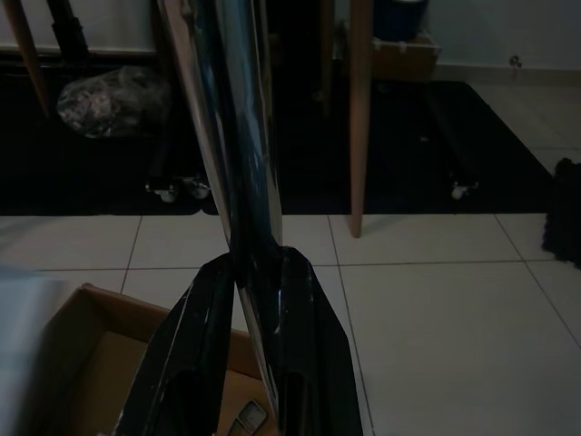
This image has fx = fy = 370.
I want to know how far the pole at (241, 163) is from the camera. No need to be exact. Roughly 80mm.
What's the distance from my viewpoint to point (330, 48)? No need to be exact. Roughly 1143mm.
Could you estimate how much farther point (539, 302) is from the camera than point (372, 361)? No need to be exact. Roughly 126mm.
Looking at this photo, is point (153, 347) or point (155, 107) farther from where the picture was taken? Point (155, 107).
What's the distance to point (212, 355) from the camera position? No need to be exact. Roughly 72mm.
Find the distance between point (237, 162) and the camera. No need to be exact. Roughly 80mm.
